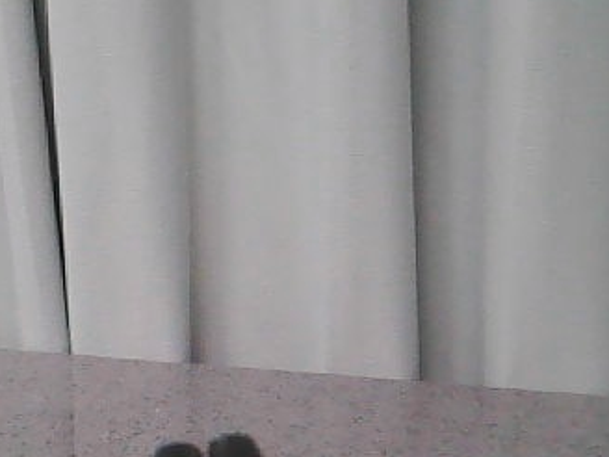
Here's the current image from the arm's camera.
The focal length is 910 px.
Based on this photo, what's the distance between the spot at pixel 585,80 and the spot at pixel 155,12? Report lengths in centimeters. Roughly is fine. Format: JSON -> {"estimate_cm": 29}
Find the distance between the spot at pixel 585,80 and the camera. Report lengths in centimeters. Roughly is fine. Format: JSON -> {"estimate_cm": 60}
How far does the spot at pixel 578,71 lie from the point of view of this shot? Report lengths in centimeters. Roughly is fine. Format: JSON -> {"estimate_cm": 60}
